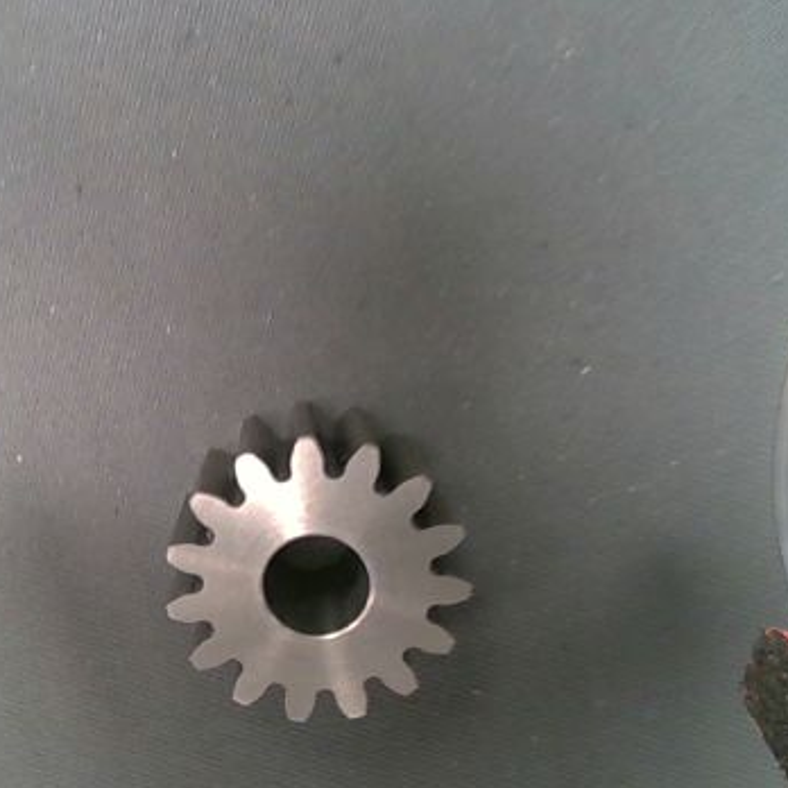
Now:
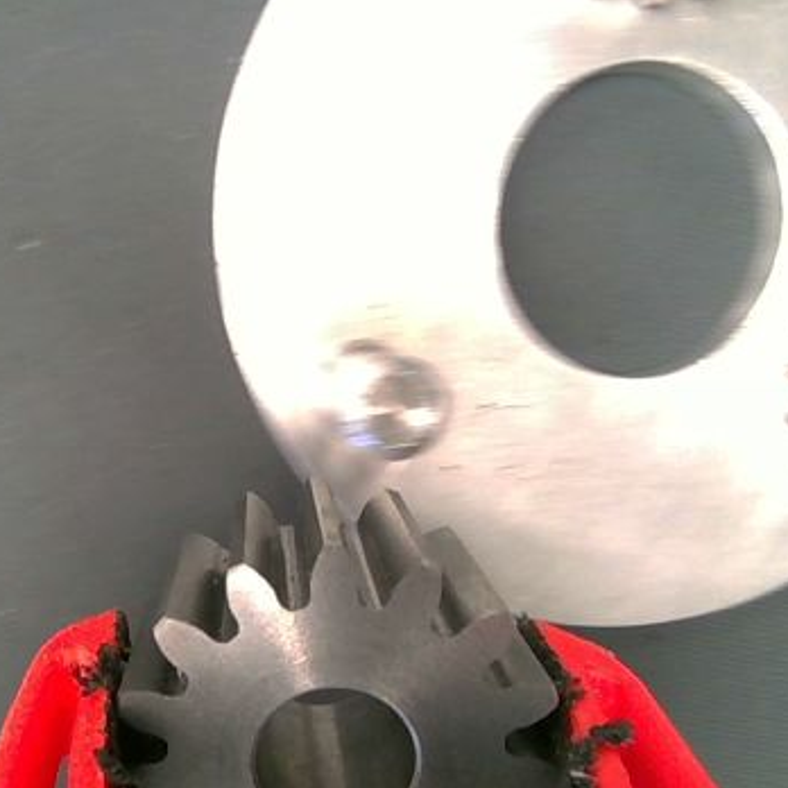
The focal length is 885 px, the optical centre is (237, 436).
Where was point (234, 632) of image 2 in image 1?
moved
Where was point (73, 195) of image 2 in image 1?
[648, 338]
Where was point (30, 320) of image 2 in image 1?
[574, 457]
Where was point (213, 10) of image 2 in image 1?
out of view
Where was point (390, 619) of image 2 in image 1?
moved
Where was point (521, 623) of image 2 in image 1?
on the gripper
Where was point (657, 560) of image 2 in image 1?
out of view
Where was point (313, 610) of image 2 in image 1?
moved
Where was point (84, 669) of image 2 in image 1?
on the gripper
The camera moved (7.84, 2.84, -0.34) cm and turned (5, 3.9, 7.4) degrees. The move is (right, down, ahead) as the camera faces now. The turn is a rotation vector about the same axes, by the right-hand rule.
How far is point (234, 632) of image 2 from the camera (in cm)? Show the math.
Same point in image 1: it moved, so can't triangulate
Depth by eye ≈ 8.2 cm
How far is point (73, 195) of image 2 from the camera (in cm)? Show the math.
Same point in image 1: (648, 338)
Lens distortion: small
With the camera's turn undone = (648, 338) rotated by (-5, -3.9, -7.4) degrees = (564, 371)
Shift in x = 564 - 73 = 491 px
Pixels from centre = 564 - 237 = 327 px
Depth = (focal length * move right - pixels from centre * move ahead) / shift = (885 * 7.84 - 327 * (-0.34)) / 491 = (6938.4 - (-111.18)) / 491 = 7049.58 / 491 = 14.4 cm
